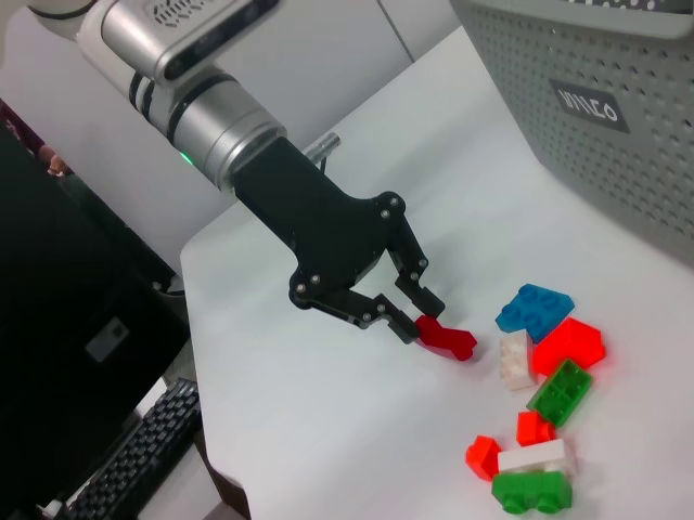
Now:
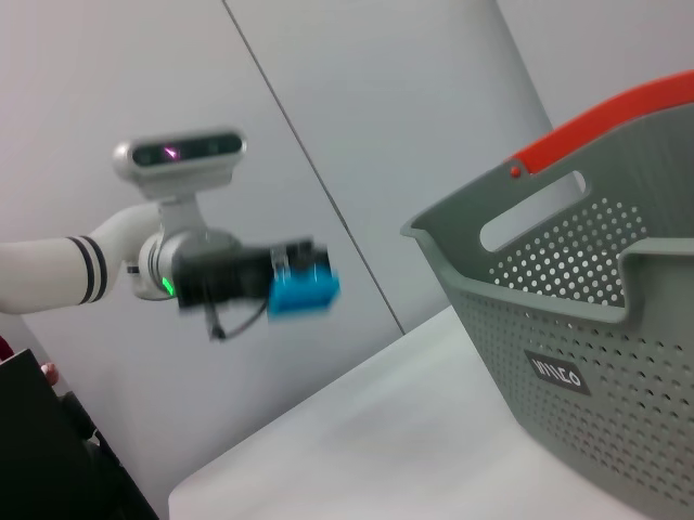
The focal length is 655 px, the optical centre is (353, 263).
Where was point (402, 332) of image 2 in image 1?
[411, 59]
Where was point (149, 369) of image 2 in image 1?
[134, 124]
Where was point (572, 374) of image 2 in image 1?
[607, 107]
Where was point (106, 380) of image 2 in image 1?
[91, 139]
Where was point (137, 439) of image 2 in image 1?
[138, 197]
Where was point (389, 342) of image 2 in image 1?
[398, 72]
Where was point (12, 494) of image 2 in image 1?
[17, 262]
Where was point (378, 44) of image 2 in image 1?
out of view
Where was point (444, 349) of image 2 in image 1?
[458, 77]
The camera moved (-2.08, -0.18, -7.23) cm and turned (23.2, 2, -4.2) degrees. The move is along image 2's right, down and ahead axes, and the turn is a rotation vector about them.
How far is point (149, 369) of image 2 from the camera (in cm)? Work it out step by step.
Same point in image 1: (134, 124)
Lens distortion: small
With the camera's turn undone = (134, 124) rotated by (-23.2, -2, 4.2) degrees = (111, 376)
Parallax in x = 111 - 149 = -38 px
Pixels from centre = 111 - 353 = -242 px
Depth = (focal length * move right - pixels from centre * move ahead) / parallax = (655 * (-2.08) - (-242) * (-7.23)) / (-38) = (-1362.4 - 1749.66) / (-38) = -3112.06 / (-38) = 81.9 cm
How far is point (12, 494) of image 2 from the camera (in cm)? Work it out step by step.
Same point in image 1: (17, 262)
Lens distortion: small
With the camera's turn undone = (17, 262) rotated by (-23.2, -2, 4.2) degrees = (-50, 516)
Parallax in x = -50 - 12 = -62 px
Pixels from centre = -50 - 353 = -403 px
Depth = (focal length * move right - pixels from centre * move ahead) / parallax = (655 * (-2.08) - (-403) * (-7.23)) / (-62) = (-1362.4 - 2913.69) / (-62) = -4276.09 / (-62) = 69.0 cm
